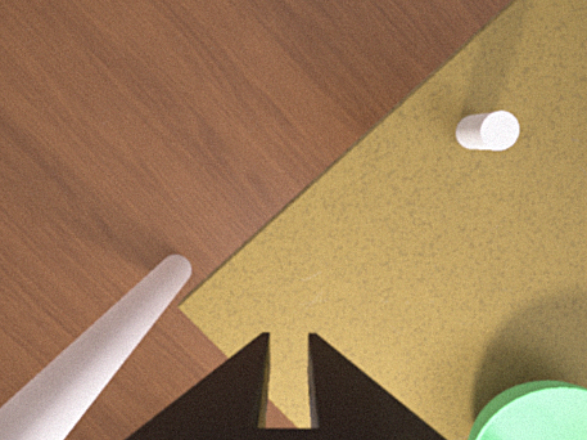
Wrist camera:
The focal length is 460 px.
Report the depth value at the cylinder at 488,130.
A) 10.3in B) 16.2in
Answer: B
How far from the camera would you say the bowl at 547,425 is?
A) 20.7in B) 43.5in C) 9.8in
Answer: A
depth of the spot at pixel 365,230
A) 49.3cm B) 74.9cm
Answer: A
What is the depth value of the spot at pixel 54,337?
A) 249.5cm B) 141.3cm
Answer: B
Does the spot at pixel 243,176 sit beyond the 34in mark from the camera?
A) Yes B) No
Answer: A
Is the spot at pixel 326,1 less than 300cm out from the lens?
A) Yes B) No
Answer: A
